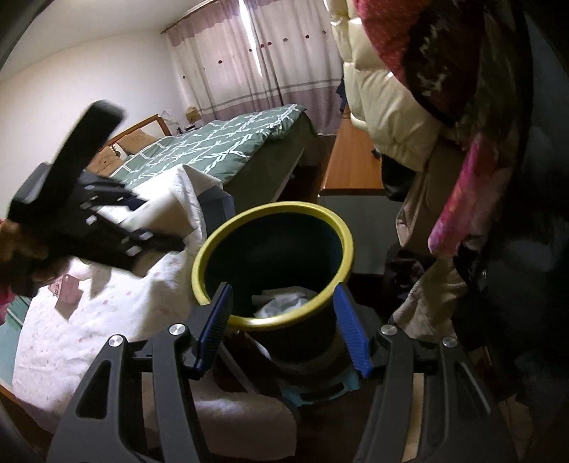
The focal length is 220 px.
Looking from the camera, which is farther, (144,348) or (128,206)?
(128,206)

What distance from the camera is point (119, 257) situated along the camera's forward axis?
0.419 feet

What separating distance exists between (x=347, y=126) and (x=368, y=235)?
0.746 meters

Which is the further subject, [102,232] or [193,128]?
[193,128]

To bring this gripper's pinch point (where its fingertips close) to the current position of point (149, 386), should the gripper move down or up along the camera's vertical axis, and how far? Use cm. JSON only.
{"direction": "down", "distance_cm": 9.8}

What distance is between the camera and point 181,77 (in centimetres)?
263.8

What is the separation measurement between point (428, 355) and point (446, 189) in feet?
0.817

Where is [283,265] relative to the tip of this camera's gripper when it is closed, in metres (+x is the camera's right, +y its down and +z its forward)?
(0.002, 0.026, 0.303)

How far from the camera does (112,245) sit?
0.404 ft

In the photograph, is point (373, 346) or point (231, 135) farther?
point (231, 135)

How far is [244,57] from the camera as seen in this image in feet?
7.497

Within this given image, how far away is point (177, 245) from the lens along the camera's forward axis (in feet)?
0.628

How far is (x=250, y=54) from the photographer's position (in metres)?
2.240

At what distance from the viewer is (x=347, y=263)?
0.826 ft

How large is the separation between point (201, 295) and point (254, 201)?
91.5 centimetres

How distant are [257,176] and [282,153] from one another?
395 millimetres

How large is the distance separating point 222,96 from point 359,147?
9.364 feet

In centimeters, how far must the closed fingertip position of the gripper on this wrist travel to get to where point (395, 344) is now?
7.6

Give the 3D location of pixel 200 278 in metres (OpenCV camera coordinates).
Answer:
(-0.117, 0.065, 0.294)

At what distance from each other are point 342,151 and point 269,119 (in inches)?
40.12

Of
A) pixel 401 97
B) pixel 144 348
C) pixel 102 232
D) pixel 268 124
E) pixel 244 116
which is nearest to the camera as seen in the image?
pixel 144 348

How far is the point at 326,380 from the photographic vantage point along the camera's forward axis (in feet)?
1.485

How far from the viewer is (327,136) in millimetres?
2744

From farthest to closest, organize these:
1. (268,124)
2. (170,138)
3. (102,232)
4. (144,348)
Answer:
(170,138) → (268,124) → (102,232) → (144,348)

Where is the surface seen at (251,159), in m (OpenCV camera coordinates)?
(-0.160, -0.393, 1.105)

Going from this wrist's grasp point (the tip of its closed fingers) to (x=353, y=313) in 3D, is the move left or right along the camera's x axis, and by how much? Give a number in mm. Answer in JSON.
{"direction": "right", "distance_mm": 30}

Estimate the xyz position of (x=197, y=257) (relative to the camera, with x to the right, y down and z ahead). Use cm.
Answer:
(-13.2, 3.8, 32.2)
